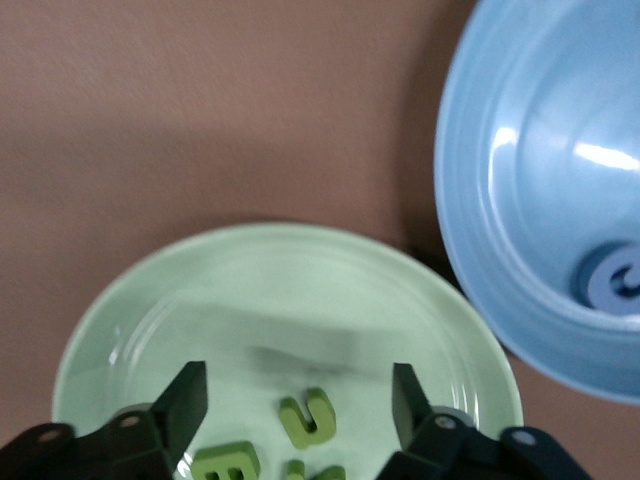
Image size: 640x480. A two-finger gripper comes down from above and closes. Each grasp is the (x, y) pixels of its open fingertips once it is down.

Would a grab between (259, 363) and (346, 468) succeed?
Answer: Yes

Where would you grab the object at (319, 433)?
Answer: [[267, 431], [355, 398]]

